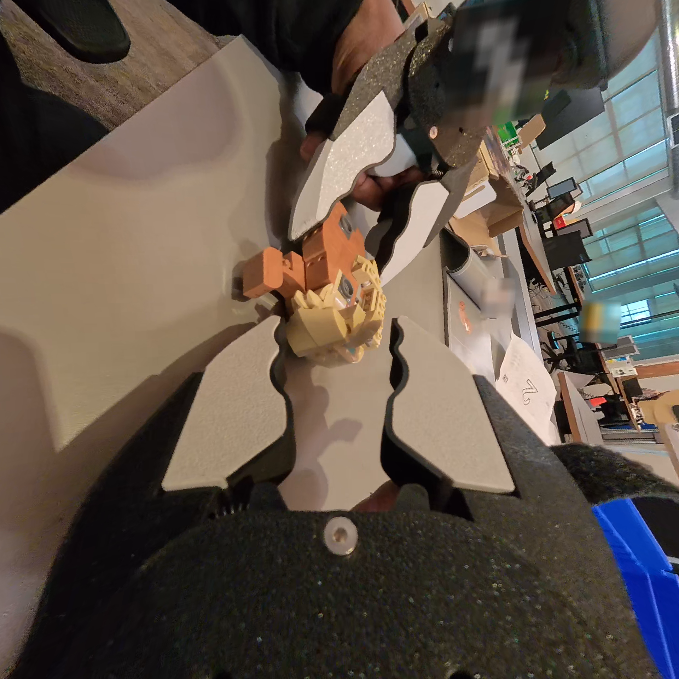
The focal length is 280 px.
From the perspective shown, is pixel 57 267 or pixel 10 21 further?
pixel 10 21

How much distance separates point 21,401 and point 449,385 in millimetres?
136

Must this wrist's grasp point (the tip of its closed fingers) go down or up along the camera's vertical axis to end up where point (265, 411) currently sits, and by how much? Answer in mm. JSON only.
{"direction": "down", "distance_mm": 29}

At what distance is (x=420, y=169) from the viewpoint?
0.640 ft

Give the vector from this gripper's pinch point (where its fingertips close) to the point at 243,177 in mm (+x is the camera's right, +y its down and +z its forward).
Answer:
(-62, -95, 39)

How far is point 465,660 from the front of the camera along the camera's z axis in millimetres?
38

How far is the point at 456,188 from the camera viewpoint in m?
0.202

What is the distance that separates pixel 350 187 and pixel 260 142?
0.295 ft

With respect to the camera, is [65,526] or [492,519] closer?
[492,519]

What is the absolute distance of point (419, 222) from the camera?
0.648 feet

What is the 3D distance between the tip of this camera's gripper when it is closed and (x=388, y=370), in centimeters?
10.5

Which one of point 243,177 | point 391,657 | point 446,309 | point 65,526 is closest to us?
point 391,657

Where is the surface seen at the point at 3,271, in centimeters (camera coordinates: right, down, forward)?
(-11.4, -2.3, 9.7)

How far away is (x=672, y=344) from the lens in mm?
4846

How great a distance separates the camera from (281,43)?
0.726ft

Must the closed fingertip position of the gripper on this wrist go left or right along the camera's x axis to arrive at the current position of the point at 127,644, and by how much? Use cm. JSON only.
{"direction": "left", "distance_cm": 2.8}

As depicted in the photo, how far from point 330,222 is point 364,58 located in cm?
11.6

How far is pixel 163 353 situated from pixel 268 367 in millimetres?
61

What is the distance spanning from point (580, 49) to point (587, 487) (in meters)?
0.170

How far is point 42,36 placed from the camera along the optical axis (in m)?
0.894

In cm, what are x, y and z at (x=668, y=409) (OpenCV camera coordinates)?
(52.7, 11.2, 45.6)

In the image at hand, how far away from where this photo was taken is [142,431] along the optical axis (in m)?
0.072

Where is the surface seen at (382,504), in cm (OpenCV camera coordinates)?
(1.8, 6.7, 11.6)

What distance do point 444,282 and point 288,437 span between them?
1.129 feet

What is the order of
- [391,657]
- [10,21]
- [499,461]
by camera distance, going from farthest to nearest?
[10,21] → [499,461] → [391,657]

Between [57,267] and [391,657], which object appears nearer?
[391,657]

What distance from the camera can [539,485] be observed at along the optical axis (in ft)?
0.203
